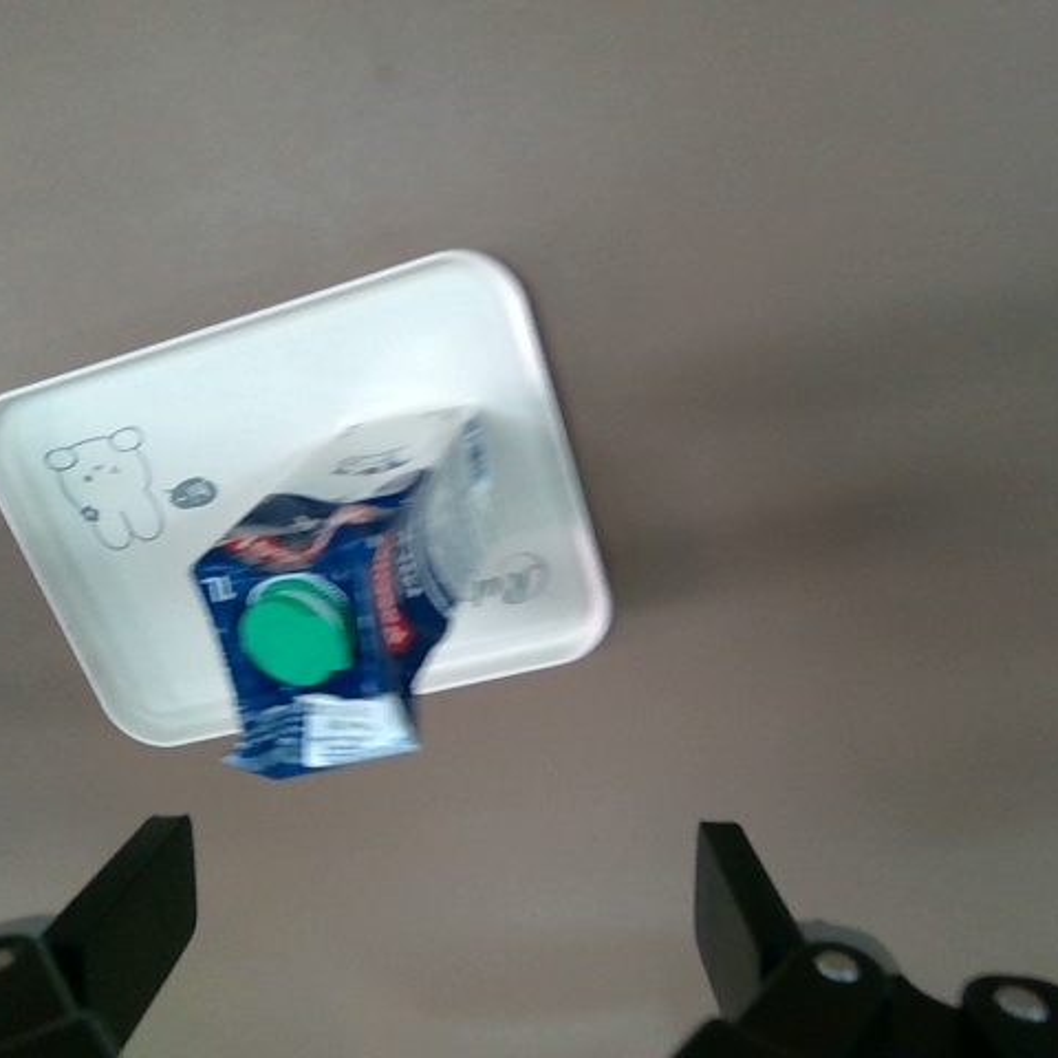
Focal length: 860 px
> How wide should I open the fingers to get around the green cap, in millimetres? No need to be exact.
Roughly 35mm.
